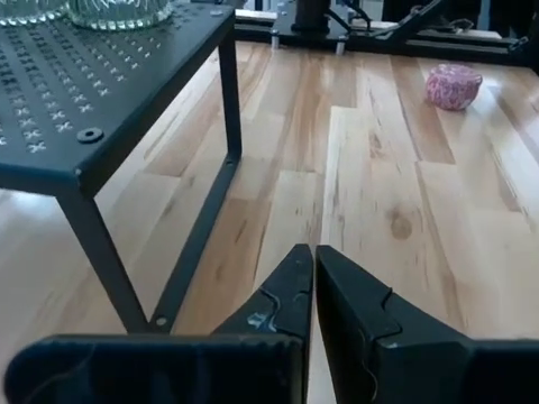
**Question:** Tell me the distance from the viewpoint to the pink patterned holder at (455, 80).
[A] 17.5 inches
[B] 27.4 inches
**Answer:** A

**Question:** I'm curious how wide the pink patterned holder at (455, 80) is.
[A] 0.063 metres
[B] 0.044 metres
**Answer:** A

